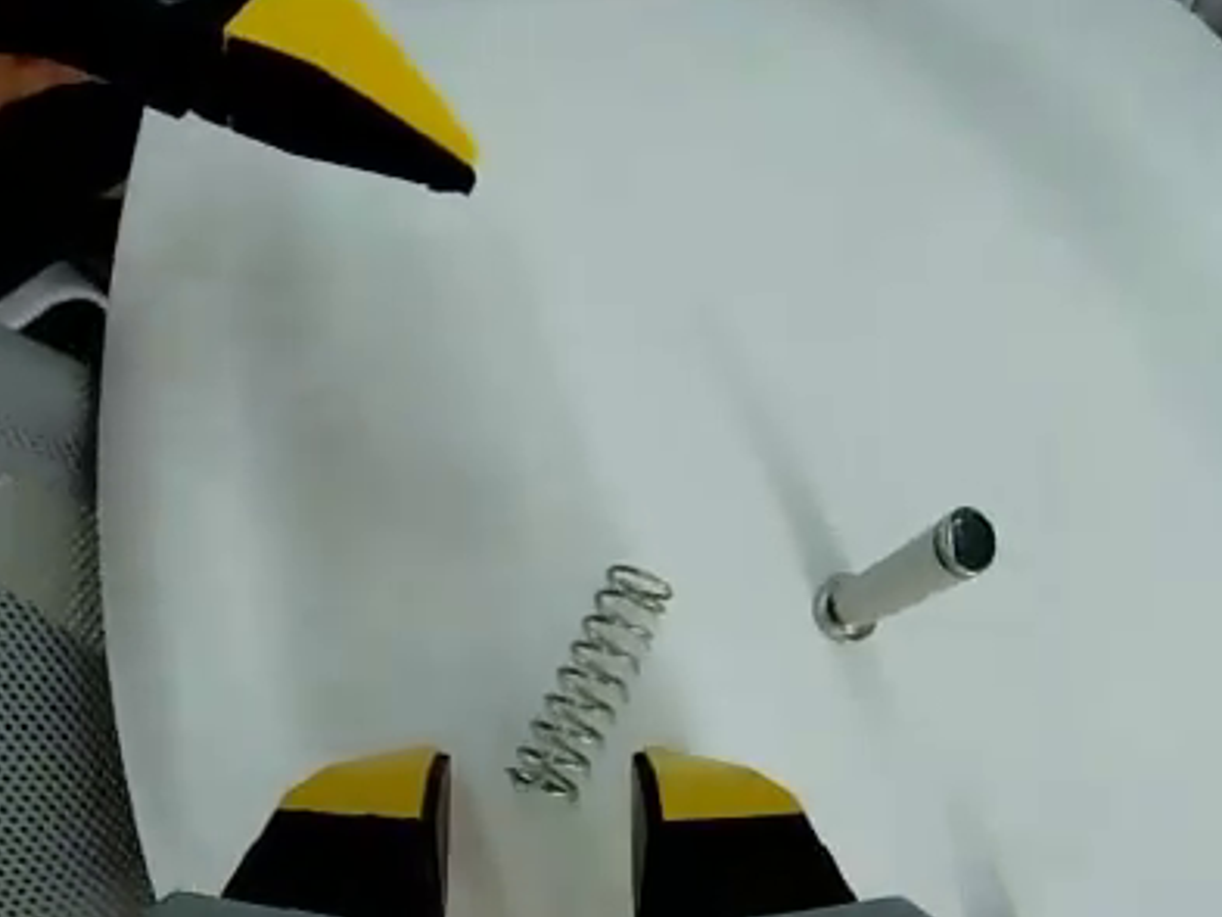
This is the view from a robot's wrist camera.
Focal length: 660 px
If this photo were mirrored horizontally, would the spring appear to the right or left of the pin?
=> Right.
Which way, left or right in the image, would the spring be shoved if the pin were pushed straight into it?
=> Left.
